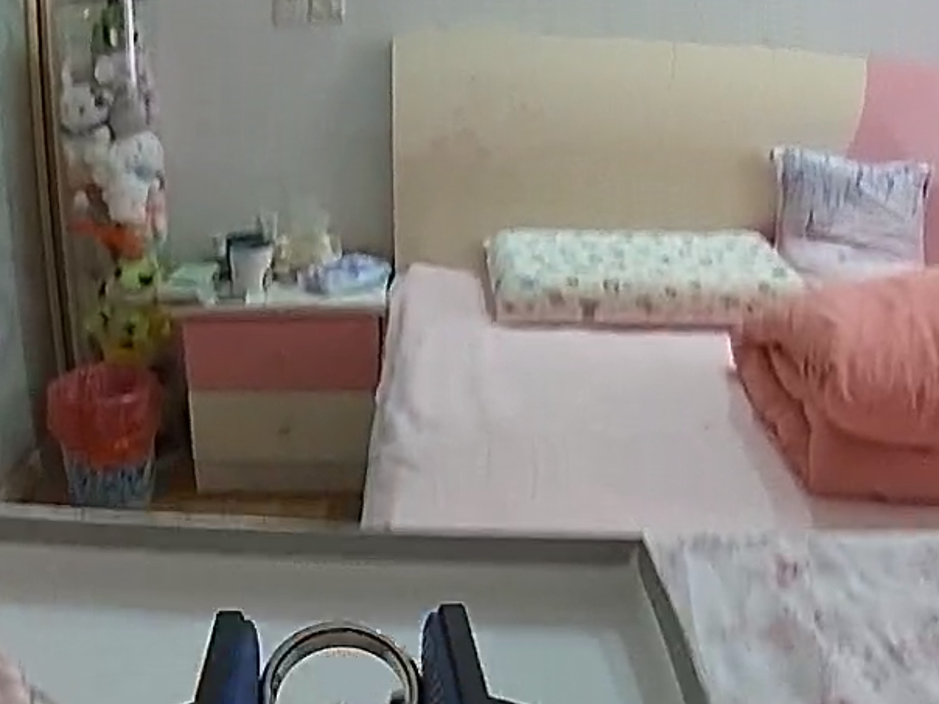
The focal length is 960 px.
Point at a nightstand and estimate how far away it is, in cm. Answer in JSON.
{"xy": [286, 367], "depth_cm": 215.2}
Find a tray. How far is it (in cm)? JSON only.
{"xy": [106, 606], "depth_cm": 42.2}
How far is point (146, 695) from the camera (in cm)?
36.0
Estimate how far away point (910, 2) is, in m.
2.038
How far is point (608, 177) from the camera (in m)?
2.214
